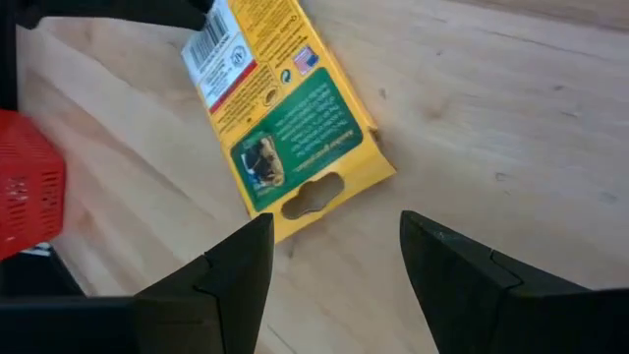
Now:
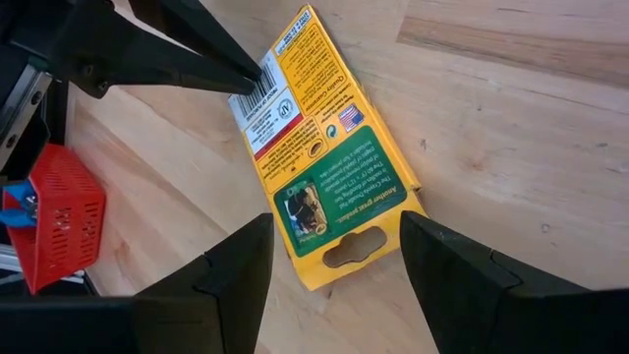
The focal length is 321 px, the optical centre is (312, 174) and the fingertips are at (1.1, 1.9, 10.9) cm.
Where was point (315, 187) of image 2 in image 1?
[272, 137]
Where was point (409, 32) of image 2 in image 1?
out of view
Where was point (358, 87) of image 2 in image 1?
[312, 26]
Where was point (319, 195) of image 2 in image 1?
[276, 145]
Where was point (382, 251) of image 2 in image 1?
[340, 198]
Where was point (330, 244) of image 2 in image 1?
[288, 195]
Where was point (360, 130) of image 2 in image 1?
[315, 72]
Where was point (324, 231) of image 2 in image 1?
[281, 183]
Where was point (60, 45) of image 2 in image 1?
out of view
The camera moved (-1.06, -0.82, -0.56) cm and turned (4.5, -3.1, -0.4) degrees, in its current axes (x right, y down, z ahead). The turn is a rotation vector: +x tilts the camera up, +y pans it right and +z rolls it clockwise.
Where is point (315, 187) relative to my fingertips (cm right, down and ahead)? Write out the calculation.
Match in image 1: (272, 137)
Lens distortion: small
Corrected for the turn = (272, 137) rotated by (-4.5, 3.1, 0.4) degrees = (290, 162)
Parallax in x = 290 - 315 = -25 px
Pixels from centre = 290 - 312 = -22 px
Depth = (focal length * move right - pixels from centre * move ahead) / parallax = (321 * (-1.06) - (-22) * (-0.56)) / (-25) = (-340.26 - 12.32) / (-25) = -352.58 / (-25) = 14.1 cm
Right of the camera = (x - centre x) * depth / focal length = (315 - 312) * 14.1 / 321 = 0.1 cm
Down from the camera = (y - centre y) * depth / focal length = (187 - 174) * 14.1 / 321 = 0.6 cm
Offset = (right, down, depth) - fingertips = (0.1, 0.6, 14.1) - (1.1, 1.9, 10.9) = (-1.0, -1.3, 3.2) cm
Between the fingers? no
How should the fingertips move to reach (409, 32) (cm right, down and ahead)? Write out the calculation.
Match in image 1: out of view, so can't triangulate
Depth by eye: about 12.4 cm
Right of the camera = (x - centre x) * depth / focal length = (409 - 312) * 12.4 / 321 = 3.7 cm
Down from the camera = (y - centre y) * depth / focal length = (32 - 174) * 12.4 / 321 = -5.5 cm
Offset = (right, down, depth) - fingertips = (3.7, -5.5, 12.4) - (1.1, 1.9, 10.9) = (2.6, -7.4, 1.5) cm
Between the fingers? no
